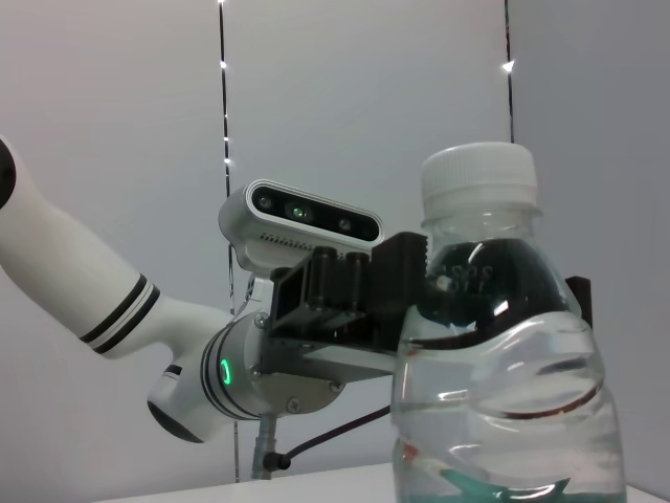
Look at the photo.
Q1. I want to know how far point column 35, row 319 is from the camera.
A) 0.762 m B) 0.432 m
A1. A)

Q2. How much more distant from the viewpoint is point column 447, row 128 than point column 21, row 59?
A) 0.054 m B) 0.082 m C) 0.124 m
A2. C)

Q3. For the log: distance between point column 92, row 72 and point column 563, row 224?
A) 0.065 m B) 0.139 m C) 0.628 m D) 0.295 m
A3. C)

